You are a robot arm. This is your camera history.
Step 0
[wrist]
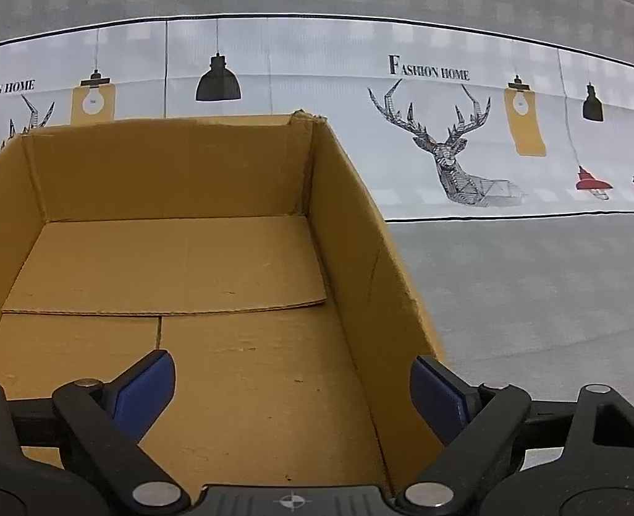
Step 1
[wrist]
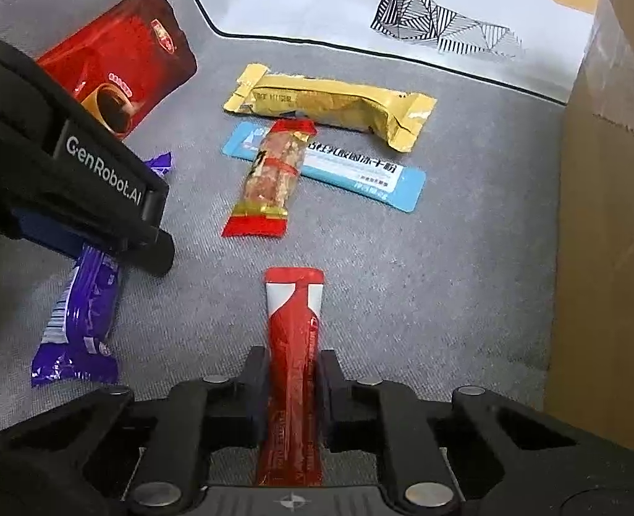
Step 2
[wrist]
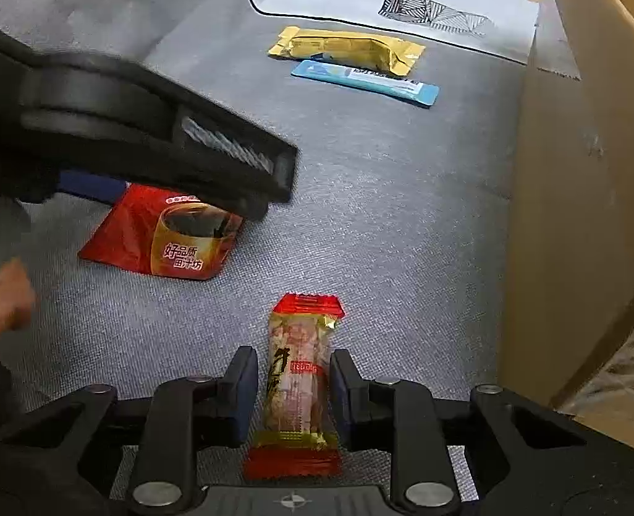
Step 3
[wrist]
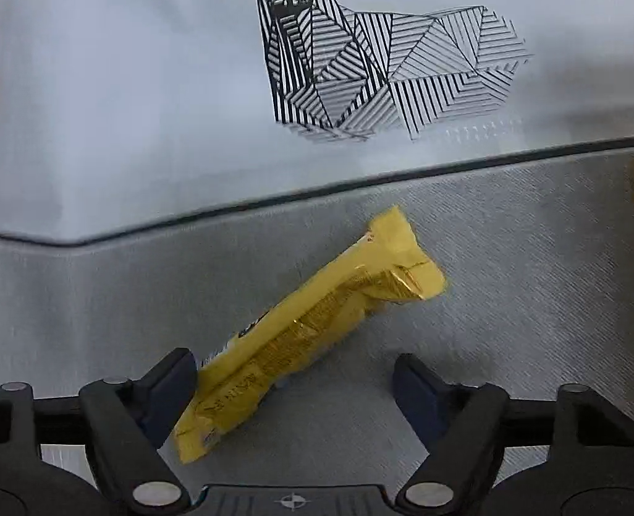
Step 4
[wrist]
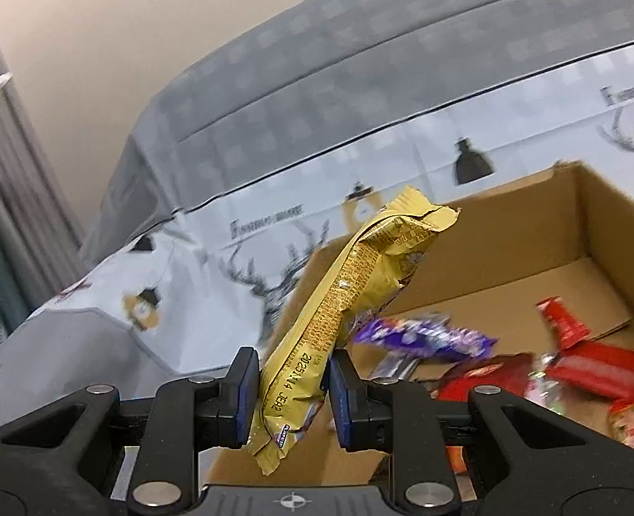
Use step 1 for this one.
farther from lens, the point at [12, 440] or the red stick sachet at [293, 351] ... red stick sachet at [293, 351]
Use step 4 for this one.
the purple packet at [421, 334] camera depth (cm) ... 39.0
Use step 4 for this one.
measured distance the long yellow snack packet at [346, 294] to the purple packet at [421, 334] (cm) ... 29.0
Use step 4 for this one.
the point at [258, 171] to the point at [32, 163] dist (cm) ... 73.3
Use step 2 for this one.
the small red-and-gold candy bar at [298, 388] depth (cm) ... 12.9
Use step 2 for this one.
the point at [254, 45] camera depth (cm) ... 38.5
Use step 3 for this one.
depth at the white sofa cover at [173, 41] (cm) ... 22.3
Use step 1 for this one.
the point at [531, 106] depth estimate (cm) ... 28.3
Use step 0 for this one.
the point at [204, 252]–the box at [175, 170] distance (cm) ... 8.4
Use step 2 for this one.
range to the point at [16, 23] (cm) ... 21.2
